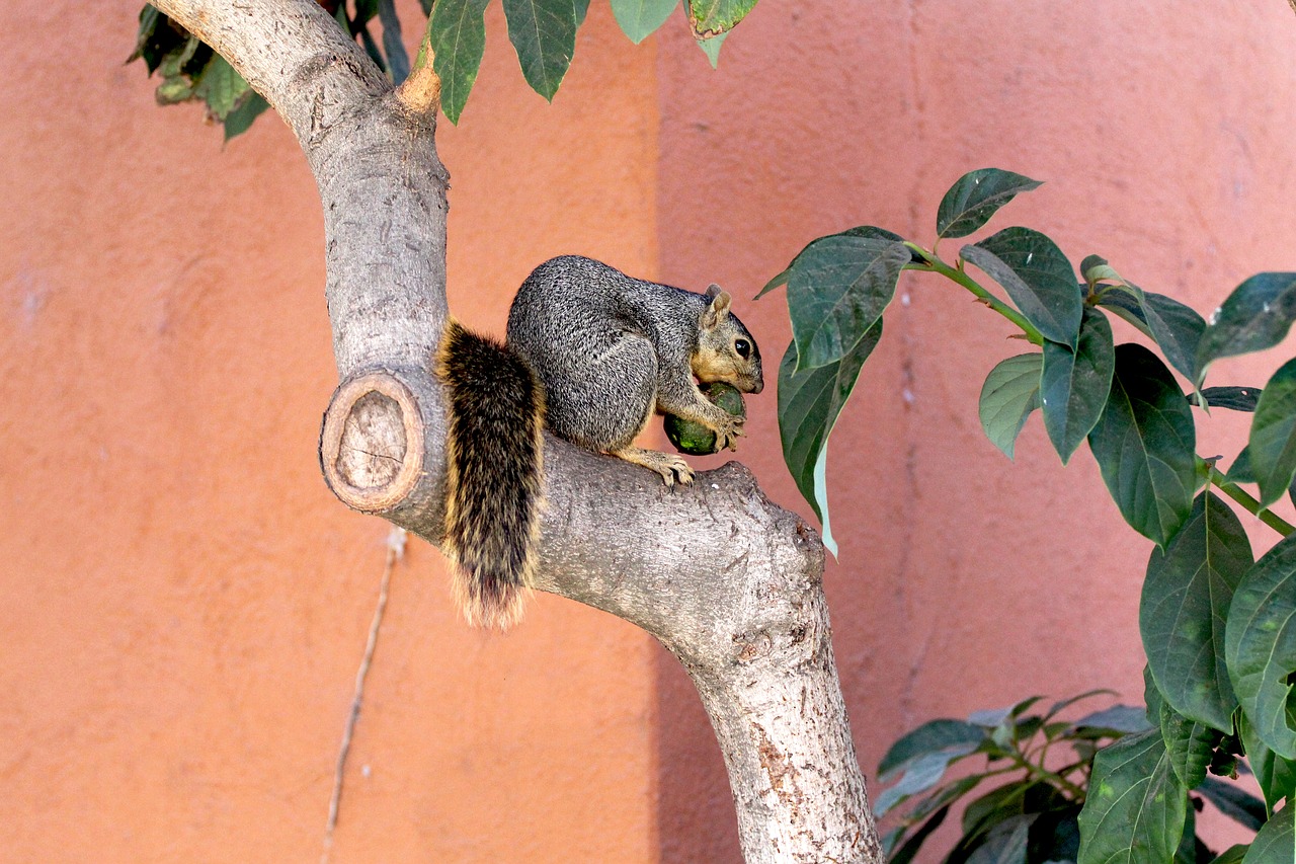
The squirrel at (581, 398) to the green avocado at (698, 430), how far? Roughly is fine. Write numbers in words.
twelve centimetres
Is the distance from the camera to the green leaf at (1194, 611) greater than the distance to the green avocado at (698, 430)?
no
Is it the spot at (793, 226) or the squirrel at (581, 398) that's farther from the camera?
the spot at (793, 226)
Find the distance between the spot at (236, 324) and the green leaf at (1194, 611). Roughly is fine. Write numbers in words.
one hundred one centimetres
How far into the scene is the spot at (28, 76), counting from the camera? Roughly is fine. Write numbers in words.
one hundred eighty-seven centimetres
